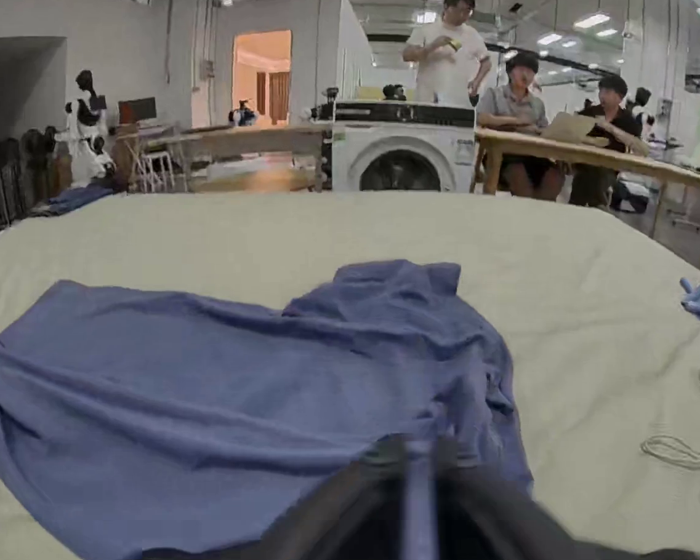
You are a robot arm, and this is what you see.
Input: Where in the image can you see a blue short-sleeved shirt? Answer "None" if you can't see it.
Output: (210, 405)
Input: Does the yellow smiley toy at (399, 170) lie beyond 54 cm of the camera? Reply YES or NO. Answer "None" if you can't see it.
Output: None
